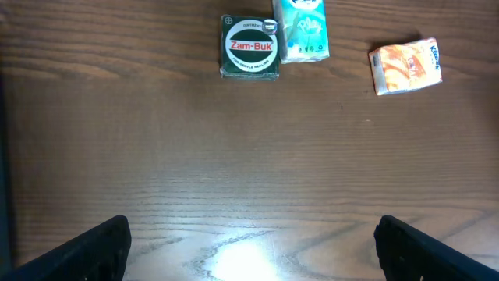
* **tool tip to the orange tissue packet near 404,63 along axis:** 230mm
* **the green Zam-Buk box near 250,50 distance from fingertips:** 218mm
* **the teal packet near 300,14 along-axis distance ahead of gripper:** 228mm
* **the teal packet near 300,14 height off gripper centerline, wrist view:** up by 75mm
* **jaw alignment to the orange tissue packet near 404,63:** right by 176mm and up by 25mm
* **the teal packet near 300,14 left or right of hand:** right
